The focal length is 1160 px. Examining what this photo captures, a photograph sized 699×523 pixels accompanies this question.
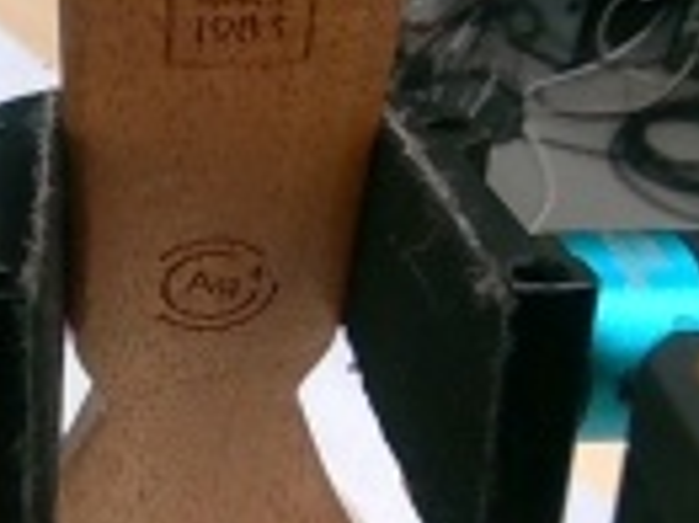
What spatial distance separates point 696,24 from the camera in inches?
67.65

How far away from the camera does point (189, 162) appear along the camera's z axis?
8.9 centimetres

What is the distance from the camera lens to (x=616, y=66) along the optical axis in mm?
1788

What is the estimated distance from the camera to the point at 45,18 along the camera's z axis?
24.63 inches

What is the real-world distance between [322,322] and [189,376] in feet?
0.040

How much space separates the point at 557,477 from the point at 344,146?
0.028m

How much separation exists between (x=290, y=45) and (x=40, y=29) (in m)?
0.565

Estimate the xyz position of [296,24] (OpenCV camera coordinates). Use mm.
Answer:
(-4, -17, 85)

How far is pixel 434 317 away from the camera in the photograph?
0.085m

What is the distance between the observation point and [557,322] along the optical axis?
0.076 metres

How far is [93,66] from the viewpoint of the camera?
0.275ft

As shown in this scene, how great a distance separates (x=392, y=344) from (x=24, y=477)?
0.032 m

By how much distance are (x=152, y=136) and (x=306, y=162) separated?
12mm

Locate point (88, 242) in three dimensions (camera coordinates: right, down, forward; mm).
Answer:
(-21, -1, 91)

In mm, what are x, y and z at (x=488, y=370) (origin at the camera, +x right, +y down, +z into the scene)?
(8, 7, 77)

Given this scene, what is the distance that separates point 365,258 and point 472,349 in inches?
0.81

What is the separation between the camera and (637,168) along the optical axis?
1.629m

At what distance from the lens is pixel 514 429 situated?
0.257 ft
